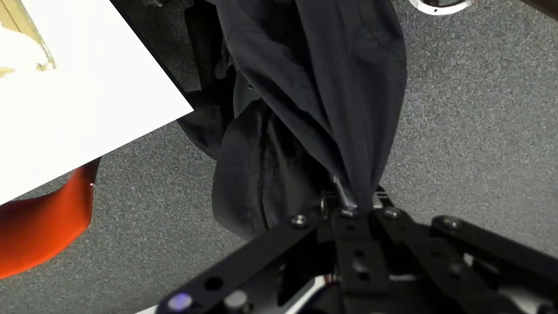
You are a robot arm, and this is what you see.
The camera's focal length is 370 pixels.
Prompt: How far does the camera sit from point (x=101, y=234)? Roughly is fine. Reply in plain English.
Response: In this image, the depth of point (x=101, y=234) is roughly 212 cm.

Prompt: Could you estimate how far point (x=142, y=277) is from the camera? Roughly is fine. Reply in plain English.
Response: From the lens, point (x=142, y=277) is about 244 cm away.

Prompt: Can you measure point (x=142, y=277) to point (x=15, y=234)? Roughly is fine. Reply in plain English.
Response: In the real scene, point (x=142, y=277) and point (x=15, y=234) are separated by 144 cm, point to point.

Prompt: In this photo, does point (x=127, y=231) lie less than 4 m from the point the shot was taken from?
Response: yes

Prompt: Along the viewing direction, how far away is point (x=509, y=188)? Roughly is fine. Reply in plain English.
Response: The estimated depth of point (x=509, y=188) from the camera is 231 cm.

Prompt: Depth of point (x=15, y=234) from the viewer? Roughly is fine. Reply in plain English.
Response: Seen from the camera, point (x=15, y=234) lies at a depth of 112 cm.

